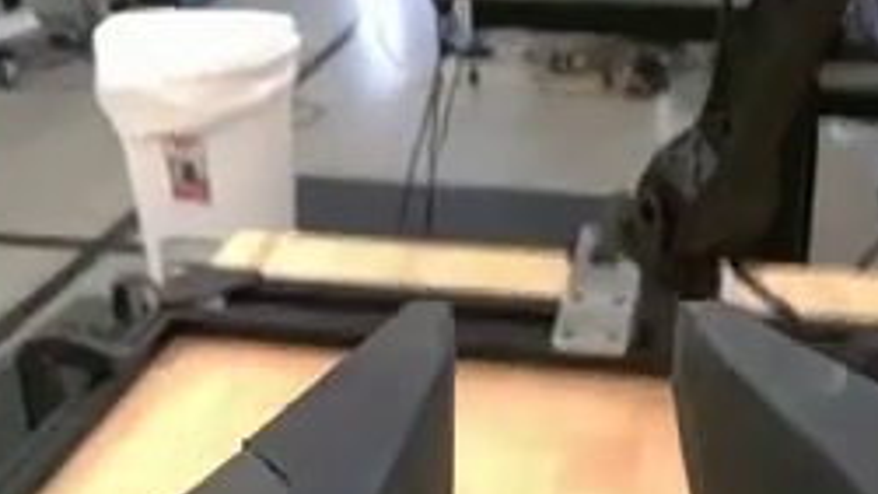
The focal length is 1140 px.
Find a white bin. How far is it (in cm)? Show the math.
Location: (201, 61)
Edge pixels: (124, 143), (292, 143)
Apparent span = 292 - 124 = 168 px
Real span: about 40.0 cm
Distance = focal length * real span / apparent span = 1140 * 40.0 / 168 = 271.4 cm
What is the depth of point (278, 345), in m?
0.830
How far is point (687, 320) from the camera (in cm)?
10.3
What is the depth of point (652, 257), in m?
0.758
